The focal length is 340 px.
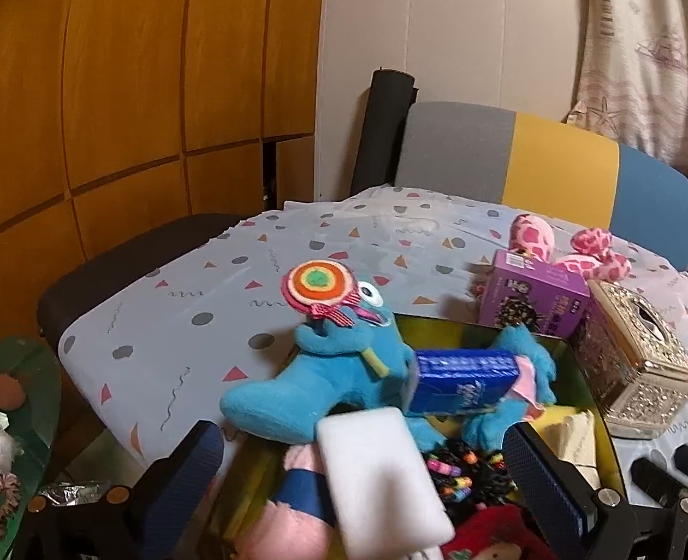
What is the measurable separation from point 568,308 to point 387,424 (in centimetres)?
25.9

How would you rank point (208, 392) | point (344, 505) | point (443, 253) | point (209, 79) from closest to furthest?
1. point (344, 505)
2. point (208, 392)
3. point (443, 253)
4. point (209, 79)

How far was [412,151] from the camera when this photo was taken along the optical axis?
1.117m

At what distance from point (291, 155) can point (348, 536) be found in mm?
1439

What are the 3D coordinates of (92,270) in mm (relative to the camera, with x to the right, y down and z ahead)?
(-550, -41, 585)

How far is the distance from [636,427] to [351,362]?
311 mm

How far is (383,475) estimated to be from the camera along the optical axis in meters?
0.164

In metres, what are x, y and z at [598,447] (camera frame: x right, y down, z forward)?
(0.212, 0.131, 0.193)

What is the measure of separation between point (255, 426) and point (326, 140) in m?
1.531

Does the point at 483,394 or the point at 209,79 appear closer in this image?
the point at 483,394

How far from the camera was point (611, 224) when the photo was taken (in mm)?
823

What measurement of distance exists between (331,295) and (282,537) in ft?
0.584

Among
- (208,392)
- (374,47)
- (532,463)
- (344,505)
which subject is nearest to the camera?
(532,463)

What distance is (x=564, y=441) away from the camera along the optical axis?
0.182 meters

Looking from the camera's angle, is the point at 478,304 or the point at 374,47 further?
the point at 374,47

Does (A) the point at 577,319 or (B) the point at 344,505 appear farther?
(A) the point at 577,319

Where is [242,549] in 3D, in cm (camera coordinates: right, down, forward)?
(-6.2, 15.2, 14.2)

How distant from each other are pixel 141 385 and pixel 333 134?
1442mm

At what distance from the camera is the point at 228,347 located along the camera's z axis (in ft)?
1.235

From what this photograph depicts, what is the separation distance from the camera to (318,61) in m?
1.350

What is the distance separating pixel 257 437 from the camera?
224 millimetres

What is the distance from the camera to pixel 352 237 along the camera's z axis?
0.660 meters

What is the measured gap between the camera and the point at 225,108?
98.7cm
